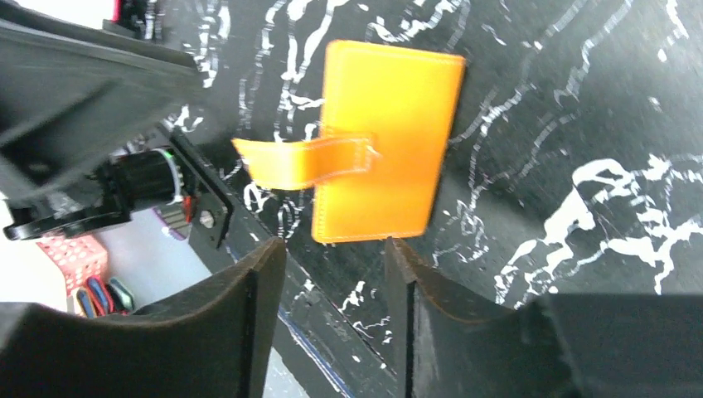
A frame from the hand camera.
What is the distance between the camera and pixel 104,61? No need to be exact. about 141 mm
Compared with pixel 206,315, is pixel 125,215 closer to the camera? no
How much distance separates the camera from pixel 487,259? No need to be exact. about 215 mm
